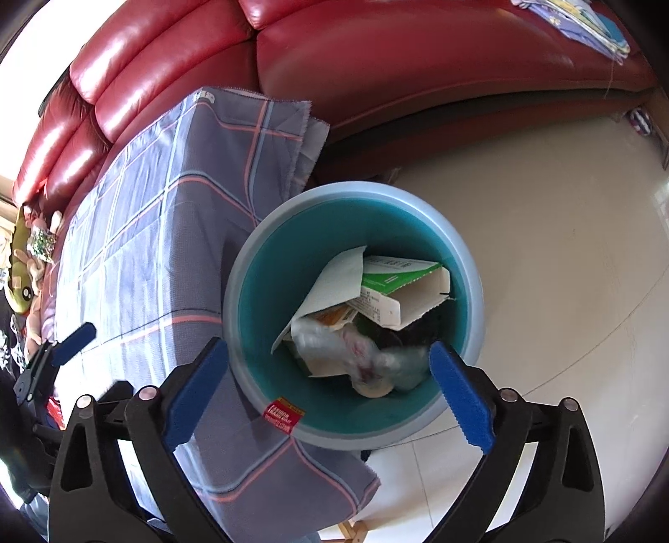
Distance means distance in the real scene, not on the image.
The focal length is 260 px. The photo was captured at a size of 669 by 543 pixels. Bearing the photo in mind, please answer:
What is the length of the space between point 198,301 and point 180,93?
0.688 meters

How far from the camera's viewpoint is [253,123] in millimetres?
350

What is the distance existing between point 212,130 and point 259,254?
206mm

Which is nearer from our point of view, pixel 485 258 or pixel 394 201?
pixel 394 201

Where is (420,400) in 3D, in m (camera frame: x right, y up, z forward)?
(0.081, -0.112, 0.191)

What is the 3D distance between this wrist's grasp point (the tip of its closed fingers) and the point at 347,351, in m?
0.140

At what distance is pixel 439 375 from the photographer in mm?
99

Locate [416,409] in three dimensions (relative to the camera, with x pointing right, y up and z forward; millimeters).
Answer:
(73, -112, 177)

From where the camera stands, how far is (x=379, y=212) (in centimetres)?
23.2

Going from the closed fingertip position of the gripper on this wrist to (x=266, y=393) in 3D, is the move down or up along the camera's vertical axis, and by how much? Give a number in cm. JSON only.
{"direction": "down", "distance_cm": 8.0}

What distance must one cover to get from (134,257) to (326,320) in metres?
0.235

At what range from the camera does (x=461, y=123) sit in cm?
42.3

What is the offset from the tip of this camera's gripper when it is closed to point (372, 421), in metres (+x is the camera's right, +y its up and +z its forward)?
(0.041, -0.102, 0.076)

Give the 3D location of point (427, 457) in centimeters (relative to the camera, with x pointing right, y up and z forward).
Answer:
(25.2, -46.8, 48.0)

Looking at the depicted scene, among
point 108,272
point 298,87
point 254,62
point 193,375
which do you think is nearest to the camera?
point 193,375

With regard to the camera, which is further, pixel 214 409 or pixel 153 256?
pixel 153 256

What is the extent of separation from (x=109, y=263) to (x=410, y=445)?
0.719 m

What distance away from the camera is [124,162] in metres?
0.346

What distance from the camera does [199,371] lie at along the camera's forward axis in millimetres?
83

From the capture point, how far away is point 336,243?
298mm

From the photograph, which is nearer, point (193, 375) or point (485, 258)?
point (193, 375)

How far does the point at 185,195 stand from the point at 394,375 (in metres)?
0.285

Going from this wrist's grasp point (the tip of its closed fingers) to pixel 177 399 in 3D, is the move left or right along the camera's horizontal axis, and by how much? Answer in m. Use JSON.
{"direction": "left", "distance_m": 0.049}

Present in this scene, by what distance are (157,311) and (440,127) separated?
1.847 feet

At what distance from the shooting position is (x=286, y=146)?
0.370 metres

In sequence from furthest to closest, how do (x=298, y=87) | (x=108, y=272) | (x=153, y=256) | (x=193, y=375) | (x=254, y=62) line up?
(x=254, y=62)
(x=298, y=87)
(x=108, y=272)
(x=153, y=256)
(x=193, y=375)

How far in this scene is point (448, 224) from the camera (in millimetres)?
184
